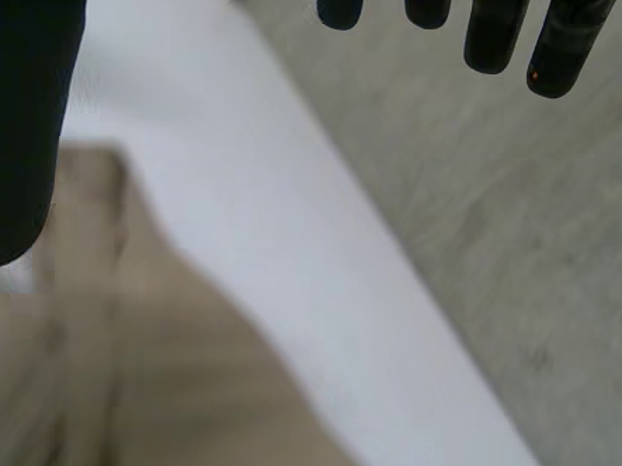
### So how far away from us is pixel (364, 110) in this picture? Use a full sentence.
From where the picture was taken, pixel (364, 110) is about 82.1 cm away.

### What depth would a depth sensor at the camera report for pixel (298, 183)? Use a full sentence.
The image puts pixel (298, 183) at a depth of 67.7 cm.

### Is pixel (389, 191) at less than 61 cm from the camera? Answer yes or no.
No

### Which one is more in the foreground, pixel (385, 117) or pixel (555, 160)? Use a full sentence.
Of pixel (385, 117) and pixel (555, 160), the shallower in depth is pixel (555, 160).

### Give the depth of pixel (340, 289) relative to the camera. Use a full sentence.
Seen from the camera, pixel (340, 289) lies at a depth of 57.3 cm.

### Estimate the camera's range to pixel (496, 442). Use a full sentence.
The distance between the lens and pixel (496, 442) is 59.9 cm.

